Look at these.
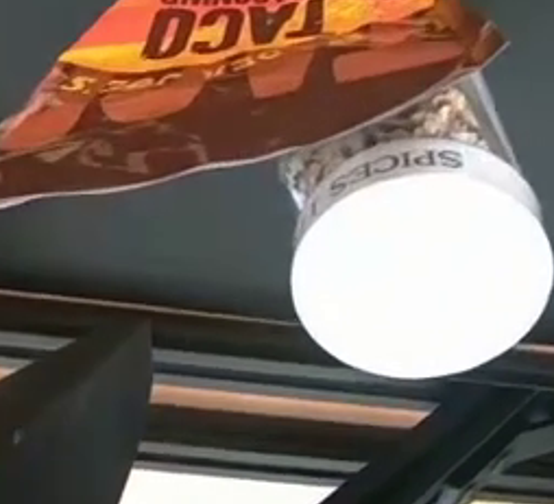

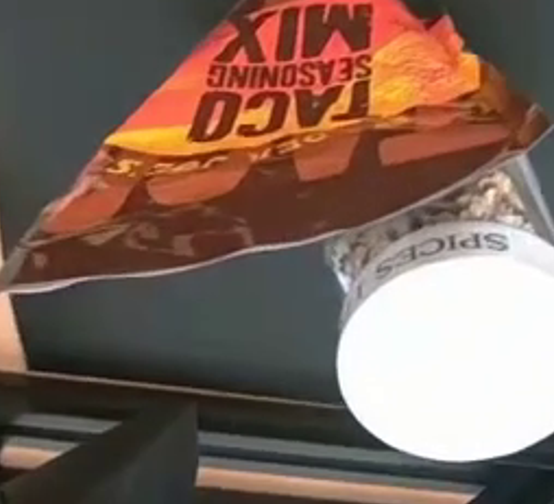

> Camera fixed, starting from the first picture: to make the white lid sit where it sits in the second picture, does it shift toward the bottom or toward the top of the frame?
Toward the bottom
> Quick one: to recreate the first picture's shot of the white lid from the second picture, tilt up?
No
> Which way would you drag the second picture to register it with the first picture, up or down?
Up
